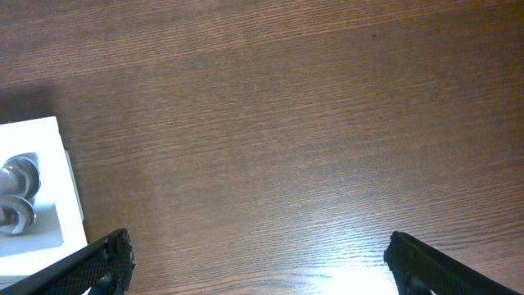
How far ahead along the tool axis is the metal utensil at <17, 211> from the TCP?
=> The metal utensil at <17, 211>: 12.7 cm.
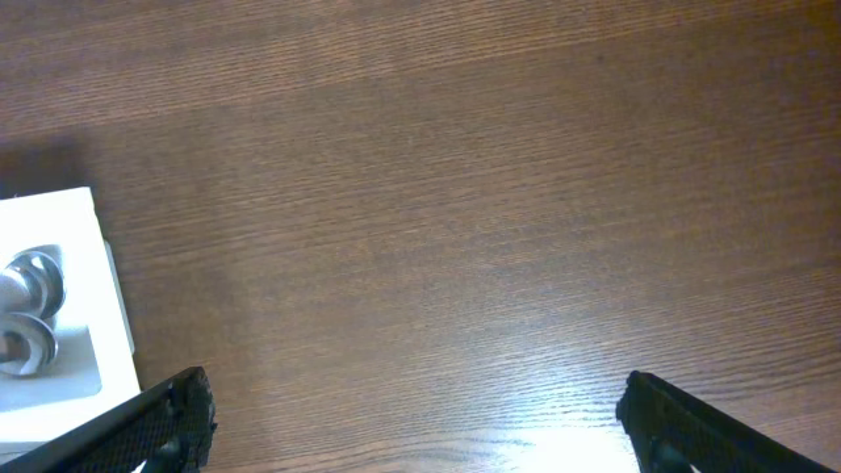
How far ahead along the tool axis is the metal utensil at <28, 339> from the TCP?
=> The metal utensil at <28, 339>: 12.7 cm.
